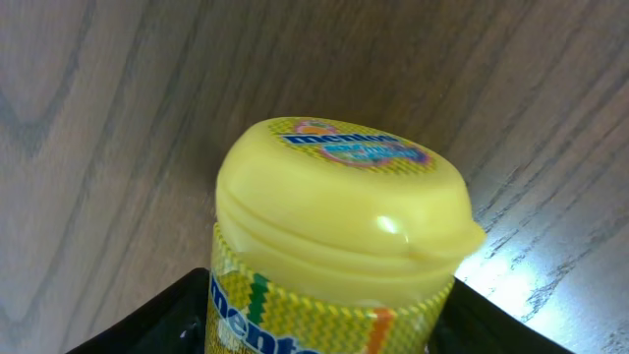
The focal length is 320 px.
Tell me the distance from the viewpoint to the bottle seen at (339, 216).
approx. 6.3 cm
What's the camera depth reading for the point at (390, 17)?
approx. 8.7 cm
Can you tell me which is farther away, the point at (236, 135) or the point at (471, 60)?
the point at (236, 135)
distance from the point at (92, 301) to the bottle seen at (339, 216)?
approx. 16.3 cm
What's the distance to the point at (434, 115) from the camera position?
approx. 9.3 cm
